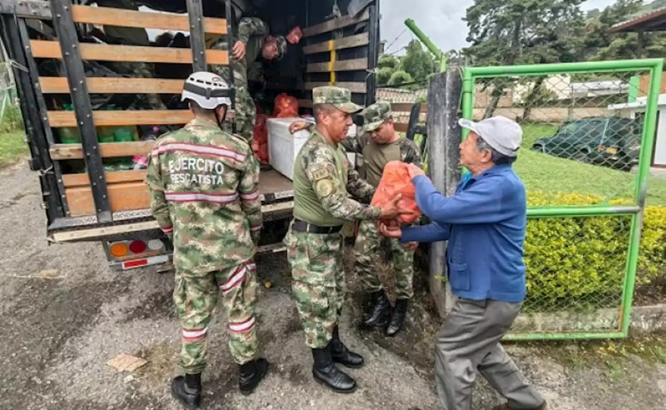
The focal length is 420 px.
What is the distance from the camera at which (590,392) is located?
2654mm

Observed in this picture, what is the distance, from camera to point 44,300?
3854 mm

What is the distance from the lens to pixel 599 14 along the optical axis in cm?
3316

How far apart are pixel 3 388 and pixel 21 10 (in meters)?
2.34

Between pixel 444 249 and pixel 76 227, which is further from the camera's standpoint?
pixel 444 249

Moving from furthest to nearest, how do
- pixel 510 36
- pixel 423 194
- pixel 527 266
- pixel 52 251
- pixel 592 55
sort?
pixel 510 36 > pixel 592 55 > pixel 52 251 > pixel 527 266 > pixel 423 194

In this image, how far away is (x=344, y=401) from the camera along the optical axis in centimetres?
259

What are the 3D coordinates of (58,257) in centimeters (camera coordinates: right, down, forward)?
(-315, 60, 481)

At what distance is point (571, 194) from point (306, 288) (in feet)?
7.57

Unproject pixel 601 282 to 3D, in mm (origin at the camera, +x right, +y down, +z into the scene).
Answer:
(1978, 571, 3082)

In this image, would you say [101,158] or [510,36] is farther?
[510,36]

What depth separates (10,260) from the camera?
4770mm

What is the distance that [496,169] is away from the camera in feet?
6.49

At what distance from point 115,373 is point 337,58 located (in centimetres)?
338

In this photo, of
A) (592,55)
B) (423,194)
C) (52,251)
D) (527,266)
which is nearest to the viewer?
(423,194)

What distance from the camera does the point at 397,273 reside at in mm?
3266

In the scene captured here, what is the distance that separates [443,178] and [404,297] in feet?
3.33

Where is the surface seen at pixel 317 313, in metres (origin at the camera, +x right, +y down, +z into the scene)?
(-0.10, 0.68, 2.61)

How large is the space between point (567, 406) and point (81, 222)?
3.22 meters

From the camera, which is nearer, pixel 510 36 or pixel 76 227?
pixel 76 227

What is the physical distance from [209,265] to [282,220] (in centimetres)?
131

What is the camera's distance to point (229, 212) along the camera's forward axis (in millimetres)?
2395

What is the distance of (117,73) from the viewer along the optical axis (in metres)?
2.98
